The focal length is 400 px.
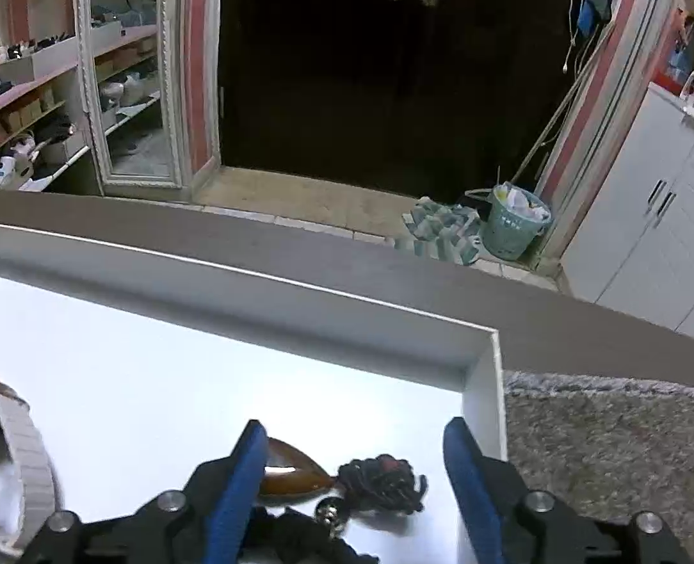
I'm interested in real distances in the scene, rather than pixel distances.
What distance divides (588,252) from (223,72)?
1.623m

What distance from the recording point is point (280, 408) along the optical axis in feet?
0.544

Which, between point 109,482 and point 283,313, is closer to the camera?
point 109,482

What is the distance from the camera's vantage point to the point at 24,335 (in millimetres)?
165

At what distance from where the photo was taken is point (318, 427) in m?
0.163

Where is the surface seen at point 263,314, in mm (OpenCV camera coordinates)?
(-40, 15, 186)

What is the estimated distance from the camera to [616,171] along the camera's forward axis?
111.5cm

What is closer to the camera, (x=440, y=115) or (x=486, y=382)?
(x=486, y=382)

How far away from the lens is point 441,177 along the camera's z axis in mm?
1672

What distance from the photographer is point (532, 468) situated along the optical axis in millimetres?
161

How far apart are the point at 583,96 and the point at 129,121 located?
201.9 cm

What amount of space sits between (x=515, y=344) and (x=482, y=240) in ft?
4.824

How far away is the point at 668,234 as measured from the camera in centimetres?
82.9

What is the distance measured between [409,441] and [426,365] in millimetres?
39

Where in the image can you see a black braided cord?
(380, 485)

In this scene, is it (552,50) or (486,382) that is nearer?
(486,382)

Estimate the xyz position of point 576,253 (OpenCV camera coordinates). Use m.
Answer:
(0.887, -0.131, 1.344)

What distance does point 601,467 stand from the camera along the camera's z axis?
0.164 meters
